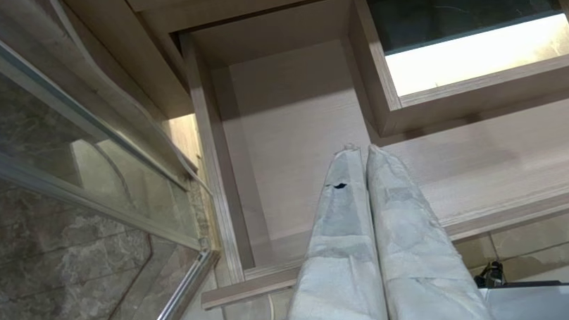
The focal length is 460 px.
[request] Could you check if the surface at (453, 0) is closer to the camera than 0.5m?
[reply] No.
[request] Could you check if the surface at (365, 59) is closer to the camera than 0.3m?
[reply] No.
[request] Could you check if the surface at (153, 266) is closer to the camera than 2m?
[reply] Yes.
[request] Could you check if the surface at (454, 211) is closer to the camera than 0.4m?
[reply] No.
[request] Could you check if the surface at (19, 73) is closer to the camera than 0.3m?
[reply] No.
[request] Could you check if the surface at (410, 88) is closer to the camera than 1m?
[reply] Yes.
